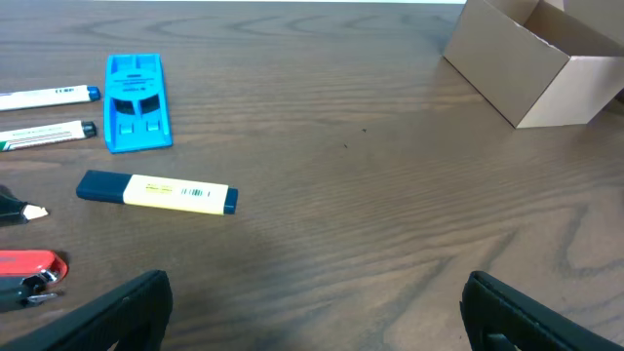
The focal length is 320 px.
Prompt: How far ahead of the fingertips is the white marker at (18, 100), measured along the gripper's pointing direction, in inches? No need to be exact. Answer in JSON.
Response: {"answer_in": 9}

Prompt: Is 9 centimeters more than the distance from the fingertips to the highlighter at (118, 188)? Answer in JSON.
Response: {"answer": false}

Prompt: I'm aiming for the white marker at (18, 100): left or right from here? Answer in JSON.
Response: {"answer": "left"}

